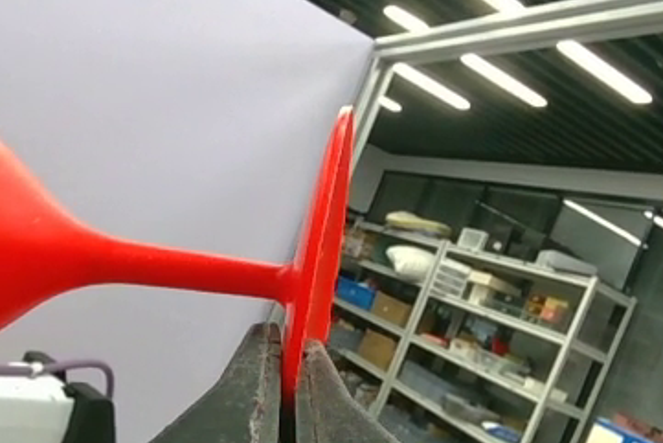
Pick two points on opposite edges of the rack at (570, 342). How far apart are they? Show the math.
Real span ≈ 122.9 cm
Edges: (437, 419), (500, 256)
Span in pixels = √((500 - 437)² + (419 - 256)²) = 175 px
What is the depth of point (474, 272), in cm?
530.8
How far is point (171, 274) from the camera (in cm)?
14.6
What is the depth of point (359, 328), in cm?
626.4
